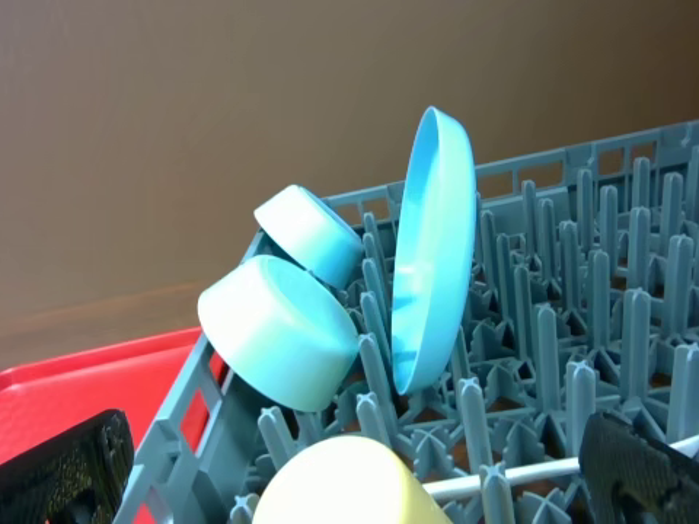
[request] So how far away from us is the spot at pixel (440, 326) in this picture?
[A] 9 inches [B] 19 inches
[reply] A
[request] Tell me the distance between the spot at pixel (431, 216) and the spot at pixel (440, 326).
[A] 6 inches [B] 8 inches [C] 2 inches [D] 4 inches
[reply] A
[request] What's the 3D distance the spot at pixel (379, 338) to the spot at pixel (412, 136)?
[A] 11 inches [B] 24 inches [C] 113 inches [D] 52 inches
[reply] A
[request] how far past the spot at pixel (431, 216) is the spot at pixel (412, 136), depth-wise
[A] 34 inches [B] 8 inches [C] 69 inches [D] 17 inches
[reply] B
[request] Estimate how far the spot at pixel (8, 41) lies from the spot at pixel (187, 58) in the physical scene.
[A] 8 inches [B] 4 inches
[reply] A
[request] what depth is the spot at pixel (187, 58) at
[A] 21 inches [B] 44 inches
[reply] A
